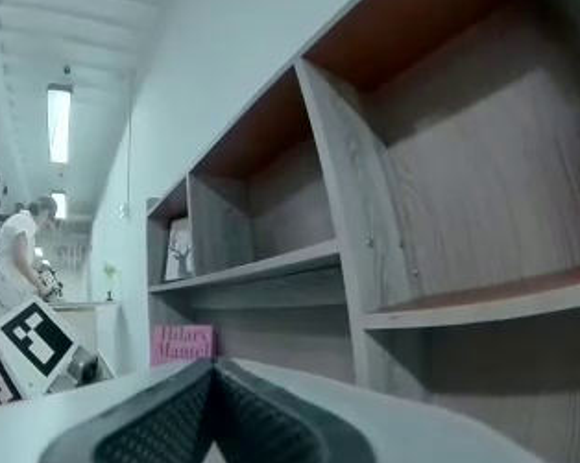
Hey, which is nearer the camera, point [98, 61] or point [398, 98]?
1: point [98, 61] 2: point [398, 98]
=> 2
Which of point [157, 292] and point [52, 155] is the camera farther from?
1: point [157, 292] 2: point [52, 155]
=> 2
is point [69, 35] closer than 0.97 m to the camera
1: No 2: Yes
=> 1
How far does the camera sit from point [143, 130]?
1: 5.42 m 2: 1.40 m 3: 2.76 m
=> 2
